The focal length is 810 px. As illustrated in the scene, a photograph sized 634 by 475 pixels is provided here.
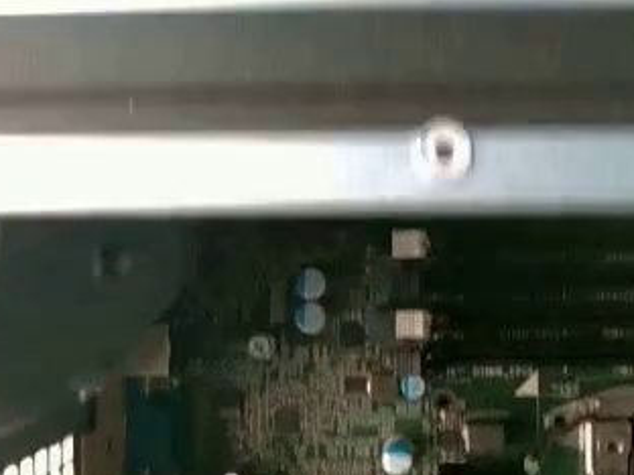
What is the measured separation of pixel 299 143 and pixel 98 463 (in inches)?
6.01

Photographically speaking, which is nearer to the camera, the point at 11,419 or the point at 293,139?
the point at 293,139

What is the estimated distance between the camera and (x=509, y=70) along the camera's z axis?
0.070 meters

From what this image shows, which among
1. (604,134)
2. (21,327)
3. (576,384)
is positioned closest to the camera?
(604,134)

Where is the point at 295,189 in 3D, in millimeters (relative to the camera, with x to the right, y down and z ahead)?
(-2, -4, 74)

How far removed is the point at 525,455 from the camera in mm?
215

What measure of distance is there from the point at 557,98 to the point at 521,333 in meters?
0.154

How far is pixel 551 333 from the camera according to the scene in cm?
21.4

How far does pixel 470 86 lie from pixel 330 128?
0.013m

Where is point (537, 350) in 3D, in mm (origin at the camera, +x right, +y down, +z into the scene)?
(60, 30, 214)

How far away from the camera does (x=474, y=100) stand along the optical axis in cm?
7.1

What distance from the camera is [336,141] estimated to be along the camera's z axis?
72mm

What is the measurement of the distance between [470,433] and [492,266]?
44 millimetres

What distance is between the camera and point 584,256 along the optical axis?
21.2 cm

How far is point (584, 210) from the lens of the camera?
0.071 metres

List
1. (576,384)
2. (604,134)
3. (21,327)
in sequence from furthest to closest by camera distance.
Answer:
(576,384) → (21,327) → (604,134)

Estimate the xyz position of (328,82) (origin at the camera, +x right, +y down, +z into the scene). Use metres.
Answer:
(0.001, -0.014, 0.073)

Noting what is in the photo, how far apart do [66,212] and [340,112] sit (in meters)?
0.027

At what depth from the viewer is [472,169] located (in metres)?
0.071

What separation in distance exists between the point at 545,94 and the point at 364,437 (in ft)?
0.545

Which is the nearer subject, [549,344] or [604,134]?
[604,134]

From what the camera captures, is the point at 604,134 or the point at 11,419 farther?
the point at 11,419

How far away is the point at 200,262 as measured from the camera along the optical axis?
227 millimetres
